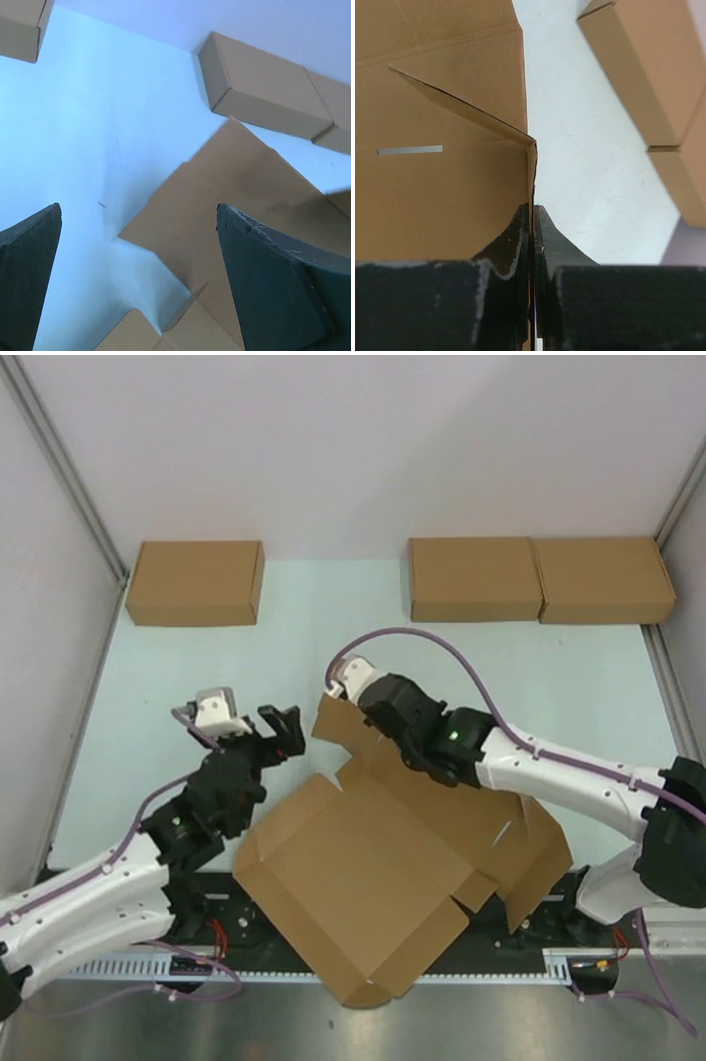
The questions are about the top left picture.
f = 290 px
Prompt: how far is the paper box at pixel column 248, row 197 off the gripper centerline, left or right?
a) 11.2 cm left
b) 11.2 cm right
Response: b

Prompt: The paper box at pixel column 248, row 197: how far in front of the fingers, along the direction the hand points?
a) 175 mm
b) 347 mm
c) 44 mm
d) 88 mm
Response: d

